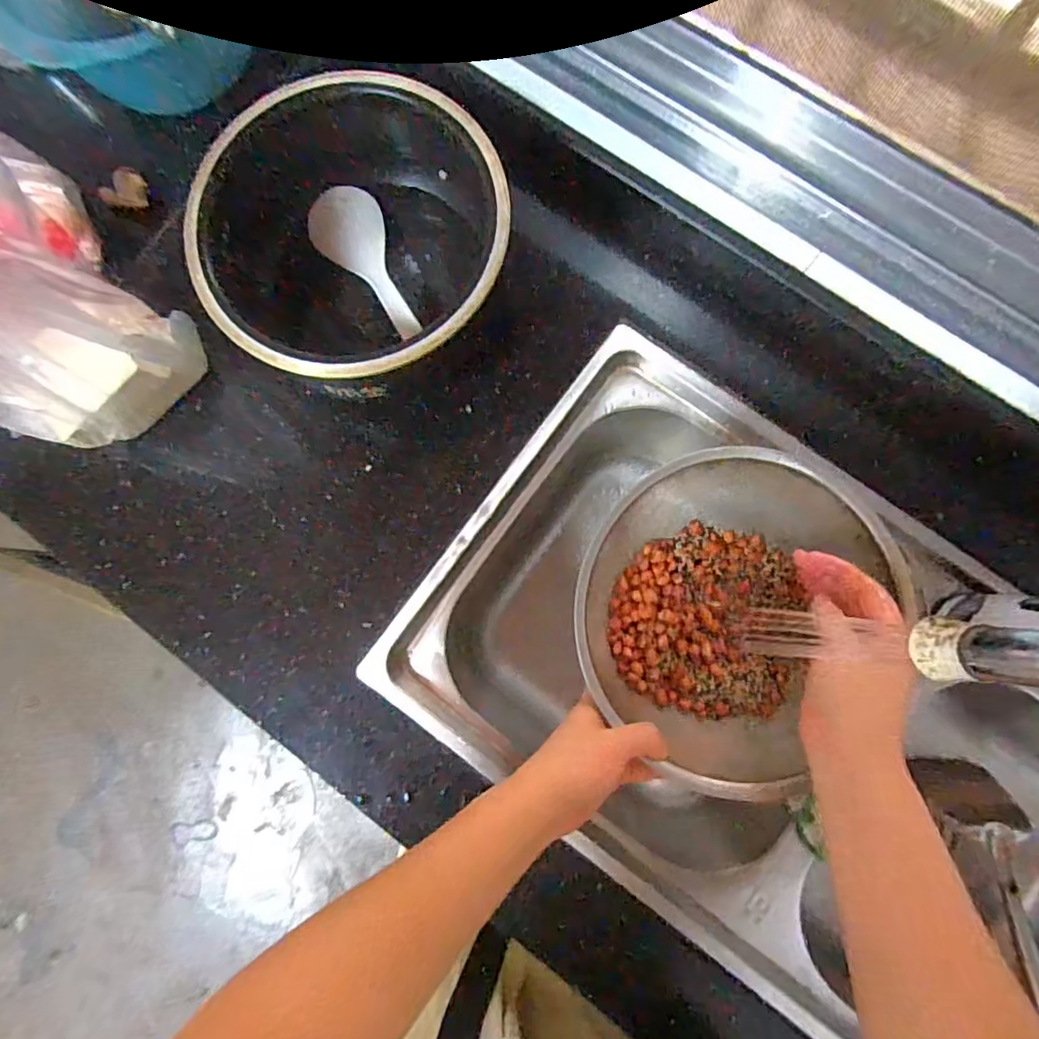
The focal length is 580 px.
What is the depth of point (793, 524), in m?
0.406
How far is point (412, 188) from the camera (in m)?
0.420
